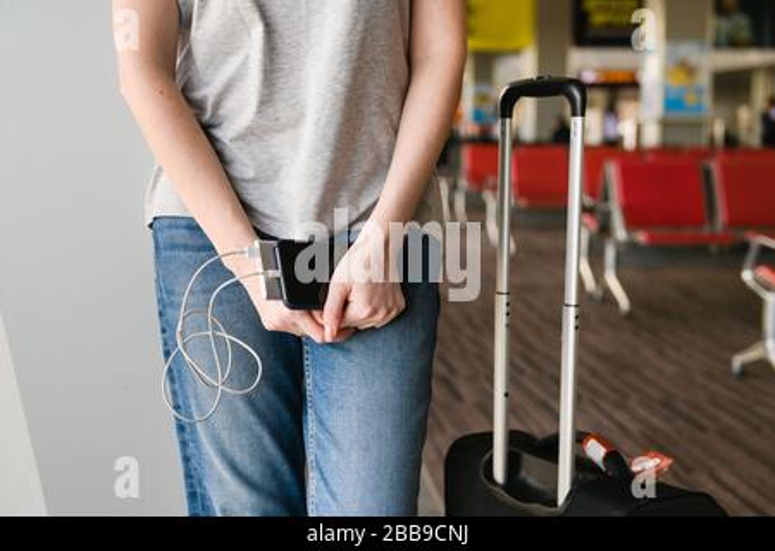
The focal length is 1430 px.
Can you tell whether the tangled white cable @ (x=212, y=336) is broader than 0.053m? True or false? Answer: true
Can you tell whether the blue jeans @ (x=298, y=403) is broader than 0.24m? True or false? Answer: true
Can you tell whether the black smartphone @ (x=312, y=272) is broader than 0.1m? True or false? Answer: false
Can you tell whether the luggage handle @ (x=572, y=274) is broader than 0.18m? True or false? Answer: false
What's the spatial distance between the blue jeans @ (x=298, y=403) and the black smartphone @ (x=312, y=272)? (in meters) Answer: 0.19m
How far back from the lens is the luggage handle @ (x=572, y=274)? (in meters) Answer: 1.77m
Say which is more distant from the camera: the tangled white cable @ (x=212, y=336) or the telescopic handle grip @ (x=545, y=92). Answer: the telescopic handle grip
